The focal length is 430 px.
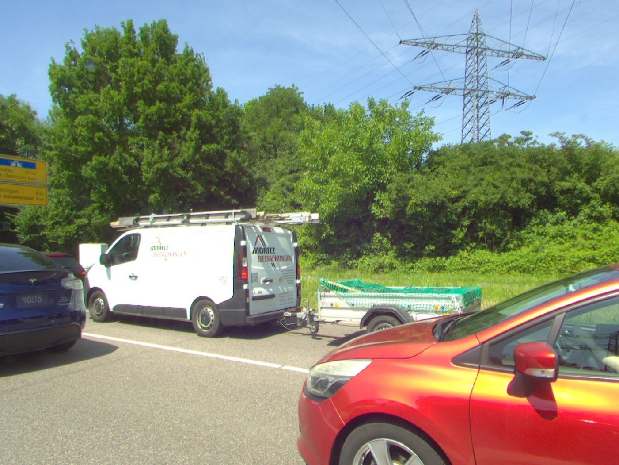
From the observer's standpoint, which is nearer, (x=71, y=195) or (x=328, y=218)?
(x=328, y=218)

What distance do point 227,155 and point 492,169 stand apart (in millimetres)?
14891

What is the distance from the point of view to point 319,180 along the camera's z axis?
66.9 ft

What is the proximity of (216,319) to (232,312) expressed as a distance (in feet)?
1.28

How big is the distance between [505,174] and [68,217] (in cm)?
2792

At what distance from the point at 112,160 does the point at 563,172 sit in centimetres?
2173

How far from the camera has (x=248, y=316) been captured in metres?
7.15

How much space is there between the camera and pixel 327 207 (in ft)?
61.8

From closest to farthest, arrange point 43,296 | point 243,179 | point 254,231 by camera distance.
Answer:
point 43,296 < point 254,231 < point 243,179

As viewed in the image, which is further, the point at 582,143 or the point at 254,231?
the point at 582,143

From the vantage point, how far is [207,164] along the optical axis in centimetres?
2385

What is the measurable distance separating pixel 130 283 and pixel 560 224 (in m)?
17.1

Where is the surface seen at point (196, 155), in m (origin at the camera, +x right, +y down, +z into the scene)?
(-5.98, -3.92, 22.98)

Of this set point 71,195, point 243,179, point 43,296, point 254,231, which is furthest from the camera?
point 71,195

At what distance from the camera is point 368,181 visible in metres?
20.5

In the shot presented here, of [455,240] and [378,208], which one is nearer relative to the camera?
[455,240]

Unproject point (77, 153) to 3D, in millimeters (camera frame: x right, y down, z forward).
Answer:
(-12572, -4106, 23566)

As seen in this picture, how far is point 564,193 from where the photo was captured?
18539 mm

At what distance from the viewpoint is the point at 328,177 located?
22151 millimetres

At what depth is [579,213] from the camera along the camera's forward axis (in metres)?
17.8

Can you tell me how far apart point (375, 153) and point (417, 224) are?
3522 mm

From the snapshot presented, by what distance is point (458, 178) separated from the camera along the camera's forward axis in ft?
60.2

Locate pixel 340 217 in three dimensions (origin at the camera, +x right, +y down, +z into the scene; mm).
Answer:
(1429, -671, 19733)
